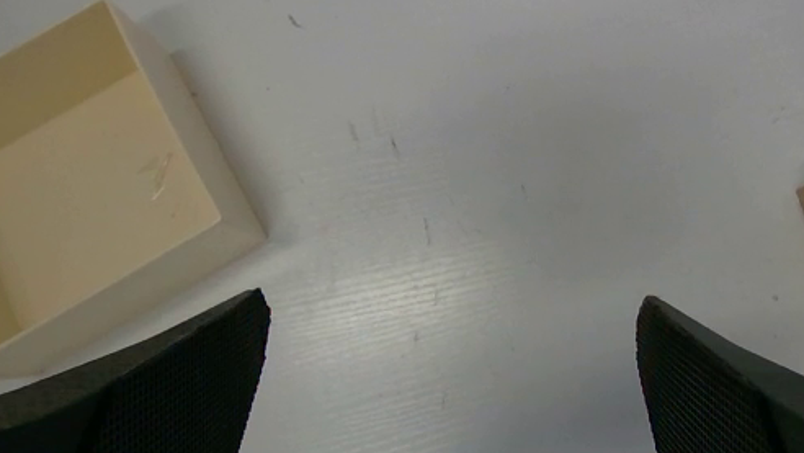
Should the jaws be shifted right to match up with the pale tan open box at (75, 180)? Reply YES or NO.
NO

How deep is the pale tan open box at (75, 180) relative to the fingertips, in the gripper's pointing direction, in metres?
0.197m

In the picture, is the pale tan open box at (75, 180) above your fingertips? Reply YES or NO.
YES

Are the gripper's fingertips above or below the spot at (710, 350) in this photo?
above

